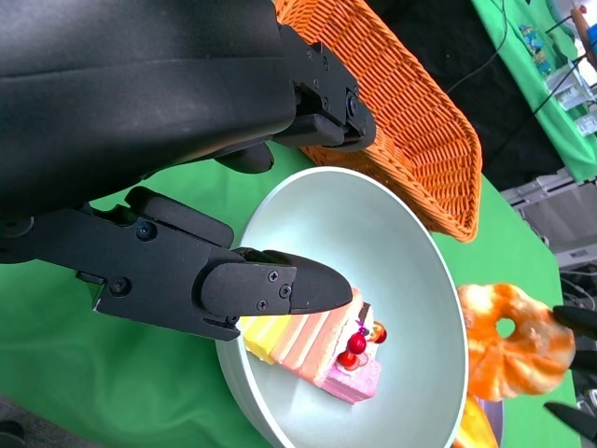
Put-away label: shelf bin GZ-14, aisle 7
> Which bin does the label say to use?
GZ-14
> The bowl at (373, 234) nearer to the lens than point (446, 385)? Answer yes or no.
no
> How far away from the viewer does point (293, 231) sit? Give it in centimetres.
about 29.6 cm
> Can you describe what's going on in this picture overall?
A black robotic gripper reaches over a pale bowl holding what looks like a toy slice of cake, on a table covered in green cloth. An orange woven basket sits beside the bowl, and an orange ring-shaped item like a donut is at the right near another set of dark gripper fingers. More green-covered surface and some clutter are visible in the background.
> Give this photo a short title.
Robot Gripper Over a Bowl
